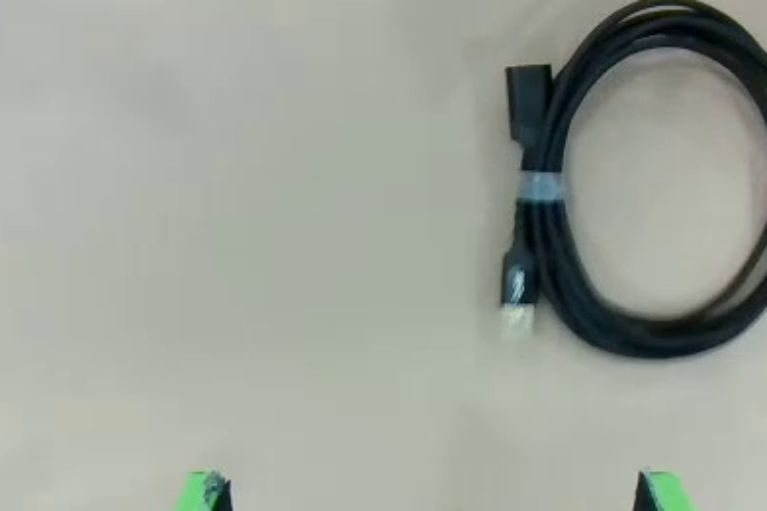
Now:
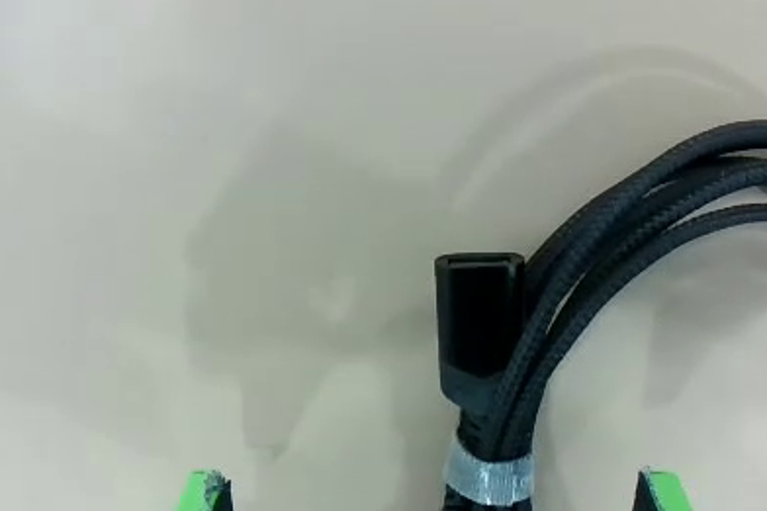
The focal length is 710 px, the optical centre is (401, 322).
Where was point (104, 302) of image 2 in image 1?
[317, 103]
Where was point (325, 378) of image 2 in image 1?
[445, 146]
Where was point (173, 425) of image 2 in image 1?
[353, 177]
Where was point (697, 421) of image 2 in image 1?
[663, 181]
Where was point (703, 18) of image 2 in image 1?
out of view
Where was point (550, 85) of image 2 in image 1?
out of view
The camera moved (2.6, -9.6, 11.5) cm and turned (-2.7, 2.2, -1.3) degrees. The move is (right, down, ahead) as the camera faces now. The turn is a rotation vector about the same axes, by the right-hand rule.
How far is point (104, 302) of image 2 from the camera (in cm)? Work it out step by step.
Same point in image 1: (317, 103)
Lens distortion: too large to triangulate
Depth: about 15.2 cm
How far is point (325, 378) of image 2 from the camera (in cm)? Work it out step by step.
Same point in image 1: (445, 146)
Lens distortion: small
Without the rotation = (445, 146) rotated by (2.7, -2.2, 1.3) degrees = (422, 111)
Shift in y = 111 - 378 = -267 px
Pixels from centre = 111 - 322 = -211 px
Depth = (focal length * move down - pixels from centre * move ahead) / shift = (710 * (-9.6) - (-211) * 11.5) / (-267) = (-6816 - (-2426.5)) / (-267) = -4389.5 / (-267) = 16.4 cm
